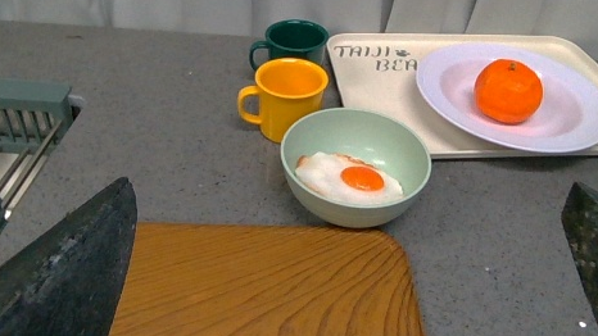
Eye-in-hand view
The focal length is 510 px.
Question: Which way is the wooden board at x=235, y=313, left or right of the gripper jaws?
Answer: left

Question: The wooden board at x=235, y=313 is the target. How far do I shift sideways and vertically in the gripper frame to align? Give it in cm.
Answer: left 5.5 centimeters; down 24.7 centimeters

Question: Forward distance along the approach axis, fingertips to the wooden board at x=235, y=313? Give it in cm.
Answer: 16.4 centimeters

